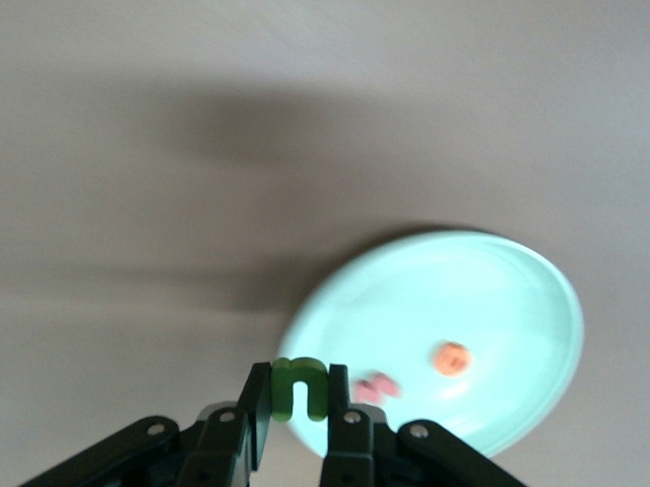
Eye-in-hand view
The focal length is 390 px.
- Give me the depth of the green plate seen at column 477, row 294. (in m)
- Roughly 0.259m
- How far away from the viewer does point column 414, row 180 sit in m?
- Roughly 0.228m
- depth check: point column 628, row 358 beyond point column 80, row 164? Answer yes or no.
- Yes
